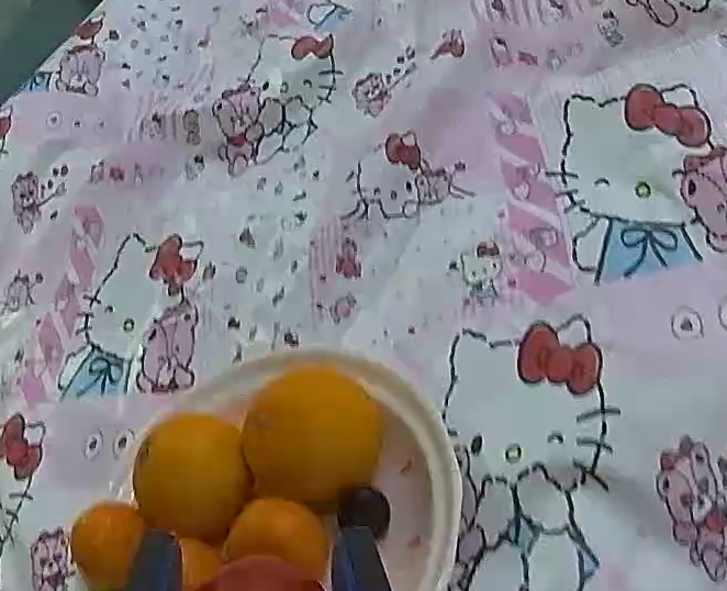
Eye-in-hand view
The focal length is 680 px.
Input: What's the distance from my viewpoint to the spot at <322, 20> in inches?
Output: Approximately 20.7 inches.
Input: What's the distance from my viewpoint to the spot at <197, 251> in inches?
Output: Approximately 17.2 inches.
Input: What's the distance from my viewpoint to the spot at <381, 30> in inches?
Output: Approximately 19.0 inches.
